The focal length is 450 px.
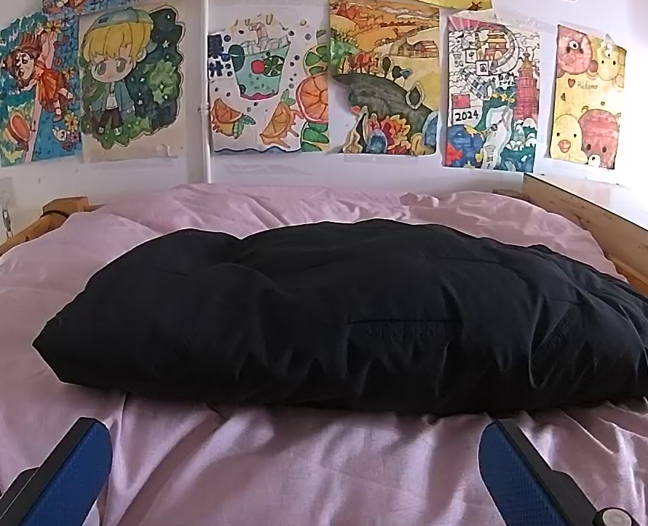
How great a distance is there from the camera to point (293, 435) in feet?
0.846

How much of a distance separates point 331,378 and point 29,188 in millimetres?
1040

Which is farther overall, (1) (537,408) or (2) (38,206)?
(2) (38,206)

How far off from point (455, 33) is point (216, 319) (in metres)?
0.955

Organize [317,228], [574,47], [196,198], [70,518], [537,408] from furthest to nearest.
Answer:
[574,47] > [196,198] > [317,228] > [537,408] > [70,518]

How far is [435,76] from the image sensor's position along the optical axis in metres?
0.944

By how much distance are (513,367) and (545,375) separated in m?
0.030

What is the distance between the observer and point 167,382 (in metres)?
0.229

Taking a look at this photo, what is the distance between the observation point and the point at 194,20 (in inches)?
33.13

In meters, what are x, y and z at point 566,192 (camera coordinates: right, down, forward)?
(0.521, -0.157, 0.841)

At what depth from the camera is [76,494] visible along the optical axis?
8.1 cm

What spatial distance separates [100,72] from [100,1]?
0.573ft

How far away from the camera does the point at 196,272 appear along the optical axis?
0.283 m

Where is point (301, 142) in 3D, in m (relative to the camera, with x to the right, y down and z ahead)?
(-0.049, -0.270, 0.969)

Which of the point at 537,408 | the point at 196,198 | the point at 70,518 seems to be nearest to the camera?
the point at 70,518

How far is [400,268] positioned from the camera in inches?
10.71

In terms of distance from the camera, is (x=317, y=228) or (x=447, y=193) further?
(x=447, y=193)

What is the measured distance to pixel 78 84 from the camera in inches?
33.62

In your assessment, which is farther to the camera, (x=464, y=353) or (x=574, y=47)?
(x=574, y=47)

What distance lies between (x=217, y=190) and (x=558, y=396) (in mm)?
738

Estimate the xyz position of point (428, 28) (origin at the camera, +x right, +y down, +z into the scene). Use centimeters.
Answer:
(24.7, -54.1, 90.1)

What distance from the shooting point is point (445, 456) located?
25.5cm

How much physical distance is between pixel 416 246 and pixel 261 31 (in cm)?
77.8
